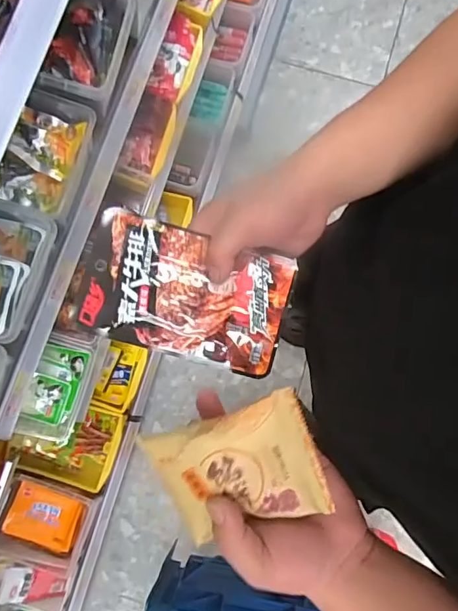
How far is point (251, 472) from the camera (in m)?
0.301
